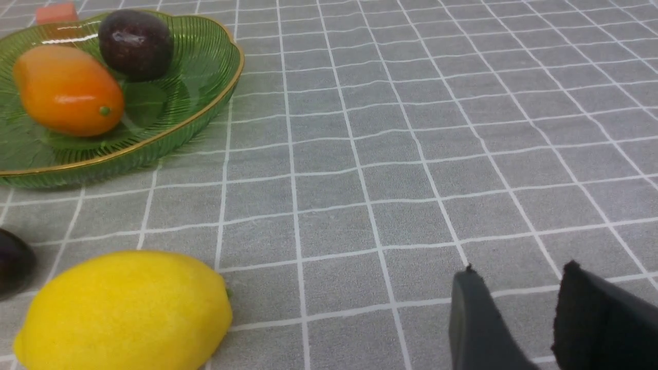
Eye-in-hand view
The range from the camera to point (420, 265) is 26.7 cm.
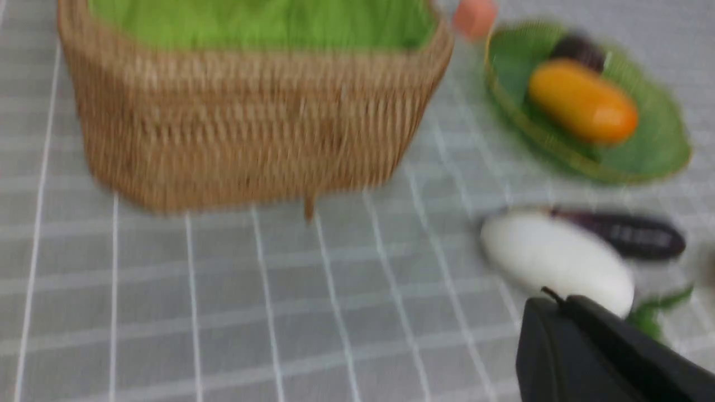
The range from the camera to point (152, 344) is 32.3 cm.
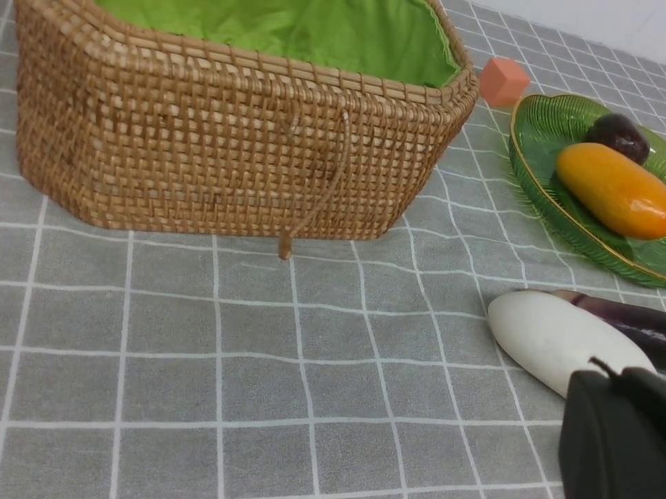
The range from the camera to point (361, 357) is 39.0 cm.
